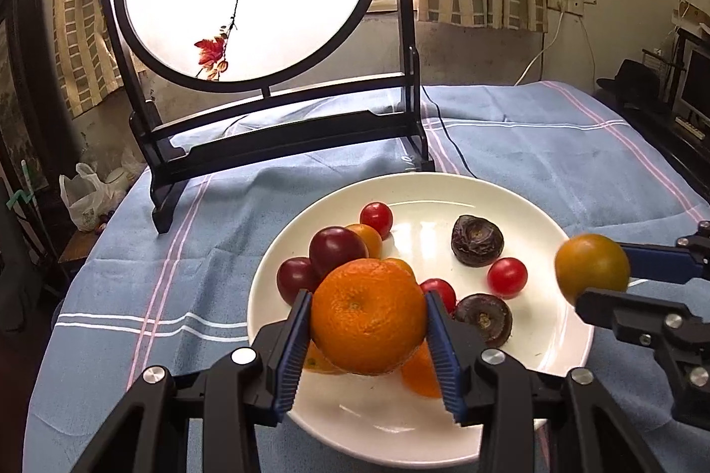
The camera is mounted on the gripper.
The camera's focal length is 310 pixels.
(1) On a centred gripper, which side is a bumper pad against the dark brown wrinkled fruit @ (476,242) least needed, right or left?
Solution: Left
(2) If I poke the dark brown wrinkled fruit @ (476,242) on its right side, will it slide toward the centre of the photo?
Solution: Yes
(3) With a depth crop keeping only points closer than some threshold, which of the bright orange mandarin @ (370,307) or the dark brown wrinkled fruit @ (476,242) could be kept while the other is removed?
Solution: The bright orange mandarin
